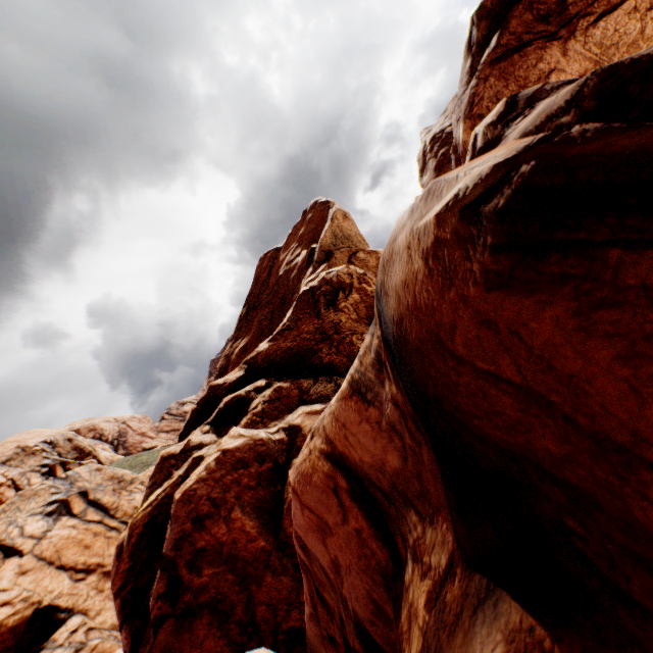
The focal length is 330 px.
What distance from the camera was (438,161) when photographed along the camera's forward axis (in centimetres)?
2984

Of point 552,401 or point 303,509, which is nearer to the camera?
point 552,401

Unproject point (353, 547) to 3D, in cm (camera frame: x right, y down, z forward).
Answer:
(45, 371, 549)

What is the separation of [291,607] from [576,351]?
1007 centimetres

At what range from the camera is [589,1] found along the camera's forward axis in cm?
1925

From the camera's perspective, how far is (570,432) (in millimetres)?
2365

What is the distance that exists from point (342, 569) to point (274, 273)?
1962 cm

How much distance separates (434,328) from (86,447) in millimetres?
90746

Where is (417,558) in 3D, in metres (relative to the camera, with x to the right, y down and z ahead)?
(1.18, 3.01, 4.23)

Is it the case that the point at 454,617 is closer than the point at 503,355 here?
No

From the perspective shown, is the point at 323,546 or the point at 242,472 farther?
the point at 242,472

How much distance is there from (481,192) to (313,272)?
15646 mm

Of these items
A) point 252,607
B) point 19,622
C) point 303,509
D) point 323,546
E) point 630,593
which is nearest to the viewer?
point 630,593

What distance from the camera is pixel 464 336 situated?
3.09 m

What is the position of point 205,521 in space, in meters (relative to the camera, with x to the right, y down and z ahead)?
(-3.35, 5.42, 9.05)

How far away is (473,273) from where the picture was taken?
9.69 feet

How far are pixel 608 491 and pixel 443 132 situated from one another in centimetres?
3592

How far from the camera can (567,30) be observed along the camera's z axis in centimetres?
1992

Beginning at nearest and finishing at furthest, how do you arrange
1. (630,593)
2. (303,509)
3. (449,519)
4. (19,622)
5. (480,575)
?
(630,593)
(480,575)
(449,519)
(303,509)
(19,622)

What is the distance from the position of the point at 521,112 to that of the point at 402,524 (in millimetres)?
8352

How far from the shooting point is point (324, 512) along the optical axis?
6141 mm

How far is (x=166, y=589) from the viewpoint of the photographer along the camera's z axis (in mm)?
8820

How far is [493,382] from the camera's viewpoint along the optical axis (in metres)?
2.91
